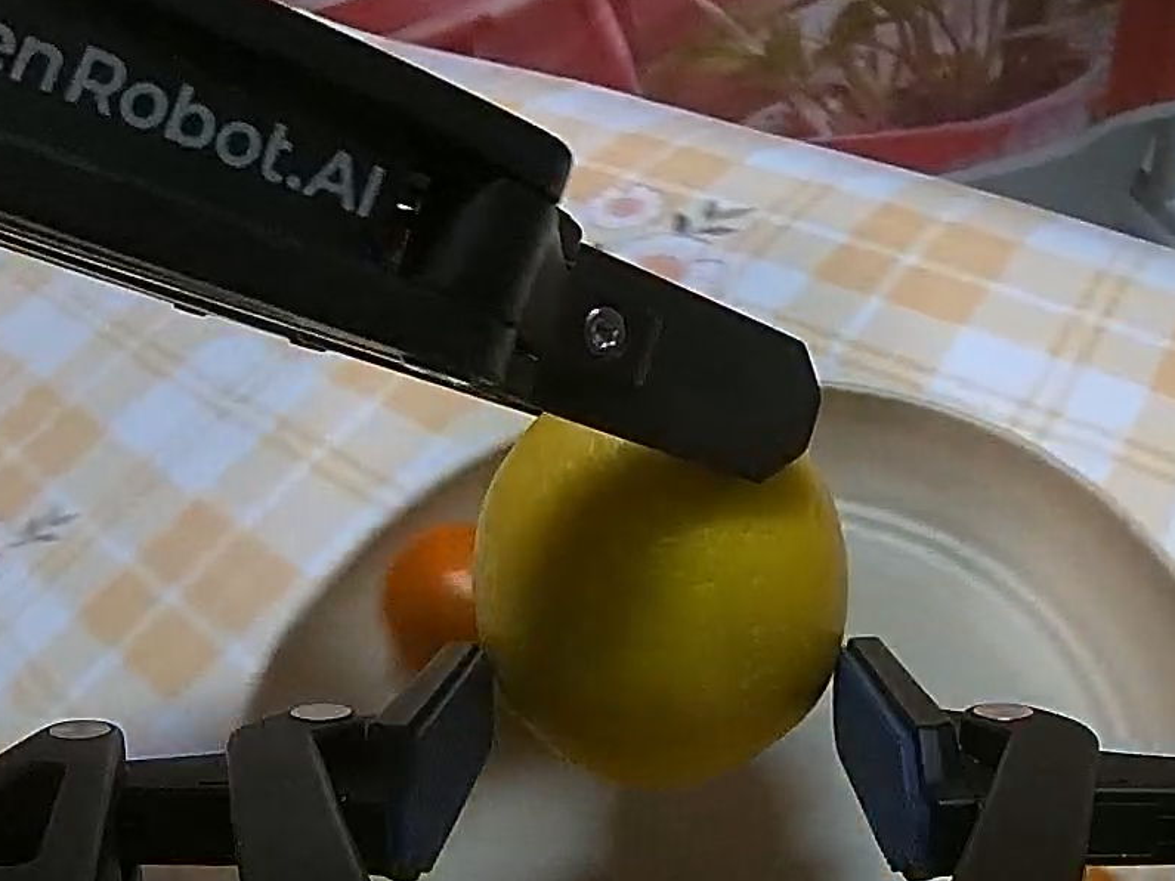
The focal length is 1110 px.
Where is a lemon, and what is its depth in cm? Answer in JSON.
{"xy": [659, 612], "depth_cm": 12.6}
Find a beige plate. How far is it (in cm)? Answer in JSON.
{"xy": [1005, 580], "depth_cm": 22.5}
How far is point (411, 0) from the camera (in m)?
0.619
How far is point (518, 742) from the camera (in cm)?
22.2
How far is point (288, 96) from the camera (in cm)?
6.8
